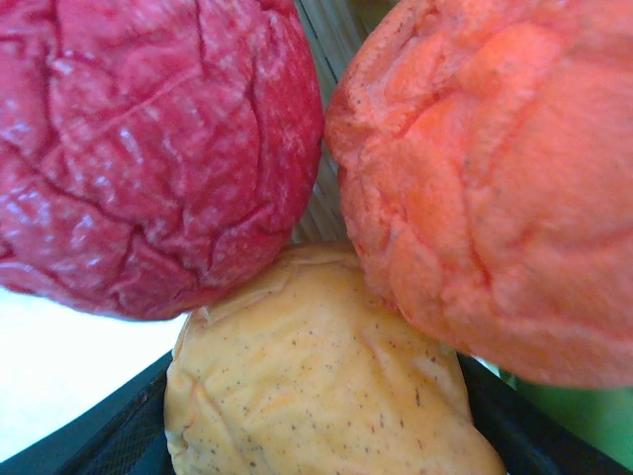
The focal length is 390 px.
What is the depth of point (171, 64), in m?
0.043
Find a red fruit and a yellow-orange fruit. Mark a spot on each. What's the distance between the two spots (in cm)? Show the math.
Red fruit: at (148, 148), depth ≈ 4.4 cm
Yellow-orange fruit: at (316, 376), depth ≈ 6.2 cm
Gap in the image plane ≈ 3.8 cm
Depth gap = 6.2 - 4.4 = 1.8 cm
Straight-line distance = sqrt(gap in the image plane^2 + depth gap^2) = sqrt(3.8^2 + 1.8^2) = 4.2 cm
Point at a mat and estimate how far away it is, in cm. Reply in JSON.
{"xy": [321, 198], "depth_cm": 10.7}
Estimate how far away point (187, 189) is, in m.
0.048
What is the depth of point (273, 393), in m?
0.062
